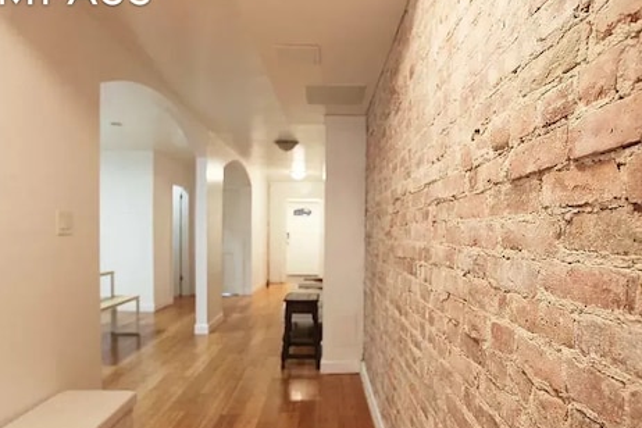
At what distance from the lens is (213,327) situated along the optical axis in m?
6.17

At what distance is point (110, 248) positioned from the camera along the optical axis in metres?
7.49

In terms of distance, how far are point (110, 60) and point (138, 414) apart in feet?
7.78

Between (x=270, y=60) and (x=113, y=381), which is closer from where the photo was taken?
(x=270, y=60)

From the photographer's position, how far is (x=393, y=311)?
8.21ft

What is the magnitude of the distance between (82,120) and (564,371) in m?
2.70

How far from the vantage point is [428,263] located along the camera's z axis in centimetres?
168

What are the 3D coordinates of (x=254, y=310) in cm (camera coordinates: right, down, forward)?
(-107, 160, 773)

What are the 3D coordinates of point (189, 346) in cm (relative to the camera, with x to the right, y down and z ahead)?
(-146, 149, 528)

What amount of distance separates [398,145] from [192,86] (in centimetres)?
232

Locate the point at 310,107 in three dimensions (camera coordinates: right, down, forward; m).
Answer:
(-0.08, -0.92, 4.21)

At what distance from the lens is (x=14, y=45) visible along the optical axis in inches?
83.7

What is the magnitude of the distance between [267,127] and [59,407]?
384 cm

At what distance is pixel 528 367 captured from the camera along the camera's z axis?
837 millimetres

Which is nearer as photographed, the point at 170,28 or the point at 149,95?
the point at 170,28

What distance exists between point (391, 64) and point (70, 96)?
1737 millimetres

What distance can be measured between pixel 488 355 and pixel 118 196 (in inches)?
290

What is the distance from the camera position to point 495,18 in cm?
106

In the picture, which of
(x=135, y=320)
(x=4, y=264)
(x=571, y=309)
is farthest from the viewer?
(x=135, y=320)

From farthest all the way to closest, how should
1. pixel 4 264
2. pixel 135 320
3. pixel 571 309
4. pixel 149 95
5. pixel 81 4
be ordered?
pixel 135 320 > pixel 149 95 > pixel 81 4 > pixel 4 264 > pixel 571 309

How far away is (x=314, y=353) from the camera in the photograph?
479cm

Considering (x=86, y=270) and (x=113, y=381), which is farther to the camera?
(x=113, y=381)

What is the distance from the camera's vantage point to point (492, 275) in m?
1.03
